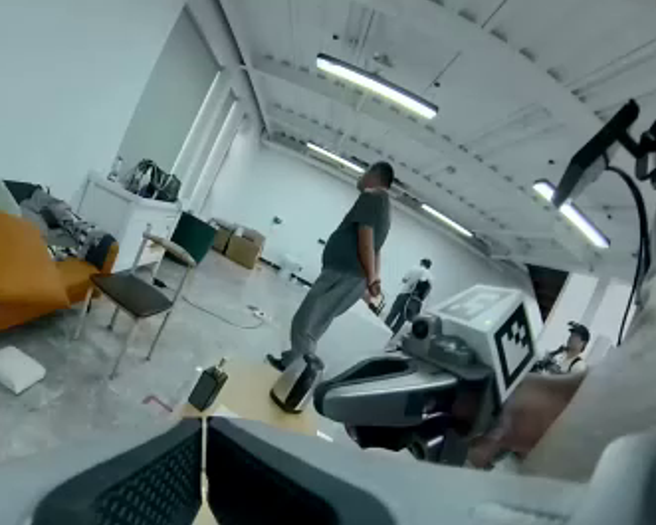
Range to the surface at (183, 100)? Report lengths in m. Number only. 2.50
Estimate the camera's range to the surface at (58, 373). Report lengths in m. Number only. 0.91
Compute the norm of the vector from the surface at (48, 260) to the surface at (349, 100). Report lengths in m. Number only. 3.48
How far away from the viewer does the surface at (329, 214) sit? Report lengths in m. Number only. 4.77
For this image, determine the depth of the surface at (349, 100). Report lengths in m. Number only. 3.41
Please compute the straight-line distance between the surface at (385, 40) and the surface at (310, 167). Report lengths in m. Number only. 2.60
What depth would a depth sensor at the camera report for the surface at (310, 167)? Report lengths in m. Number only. 4.71
